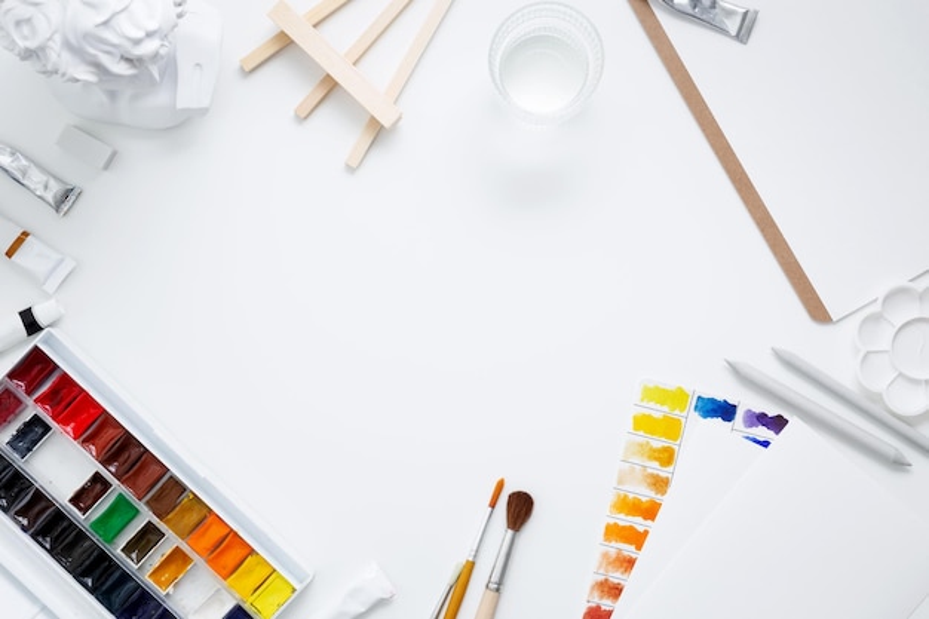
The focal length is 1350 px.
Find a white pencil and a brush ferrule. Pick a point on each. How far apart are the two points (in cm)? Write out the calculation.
White pencil: pixel (821, 414), depth: about 108.6 cm
Brush ferrule: pixel (502, 561), depth: about 108.6 cm
Gap in the image plane: about 28.3 cm
Depth gap = 108.6 - 108.6 = 0.0 cm
Total distance = sqrt(gap in the image plane^2 + depth gap^2) = sqrt(28.3^2 + 0.0^2) = 28.3 cm
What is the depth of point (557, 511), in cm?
109.6
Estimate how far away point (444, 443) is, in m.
1.10
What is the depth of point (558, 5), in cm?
108.5
